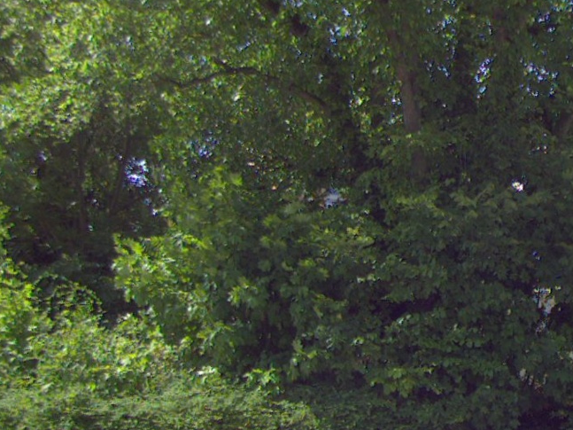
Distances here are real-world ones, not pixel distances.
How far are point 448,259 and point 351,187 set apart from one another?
198 centimetres

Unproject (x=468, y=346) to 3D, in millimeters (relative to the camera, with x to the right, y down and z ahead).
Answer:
(2515, 1716, 11800)

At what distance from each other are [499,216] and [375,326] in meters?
3.84

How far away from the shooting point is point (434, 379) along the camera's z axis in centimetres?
1229

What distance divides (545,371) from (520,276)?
187 centimetres

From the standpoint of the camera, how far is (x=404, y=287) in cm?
1204

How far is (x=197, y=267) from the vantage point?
1341 centimetres

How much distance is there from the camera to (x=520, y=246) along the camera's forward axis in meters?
12.3

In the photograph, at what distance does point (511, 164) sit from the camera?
1224 cm

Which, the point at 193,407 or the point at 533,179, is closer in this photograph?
the point at 193,407

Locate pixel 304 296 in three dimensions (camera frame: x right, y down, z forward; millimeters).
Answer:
(260, 1105, 12429)

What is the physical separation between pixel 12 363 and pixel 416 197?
6700mm

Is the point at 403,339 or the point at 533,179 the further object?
the point at 533,179

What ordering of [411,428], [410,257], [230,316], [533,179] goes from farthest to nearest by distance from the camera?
[230,316] > [533,179] > [410,257] > [411,428]

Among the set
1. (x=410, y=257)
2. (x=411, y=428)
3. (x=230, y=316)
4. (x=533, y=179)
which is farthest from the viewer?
(x=230, y=316)

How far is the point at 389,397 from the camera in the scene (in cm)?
1219

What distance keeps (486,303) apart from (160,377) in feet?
17.7

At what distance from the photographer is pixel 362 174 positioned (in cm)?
1492

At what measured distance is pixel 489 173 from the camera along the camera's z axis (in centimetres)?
1311

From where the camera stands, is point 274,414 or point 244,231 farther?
point 244,231

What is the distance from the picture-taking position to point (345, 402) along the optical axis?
1192cm

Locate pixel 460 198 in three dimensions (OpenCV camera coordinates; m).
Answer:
(2.62, -0.26, 13.07)

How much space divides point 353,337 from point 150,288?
11.0 feet
